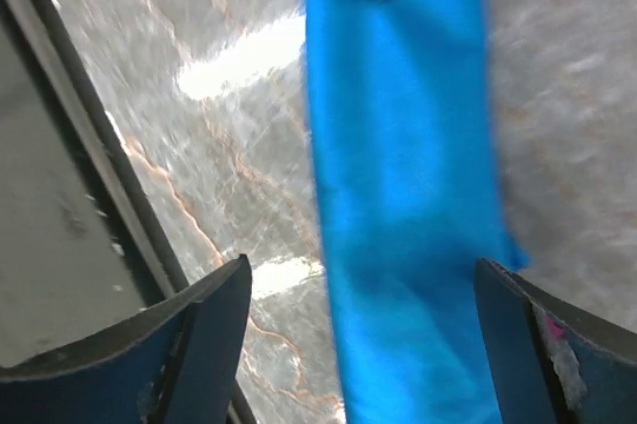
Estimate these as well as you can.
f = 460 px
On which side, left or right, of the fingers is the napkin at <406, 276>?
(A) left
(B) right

B

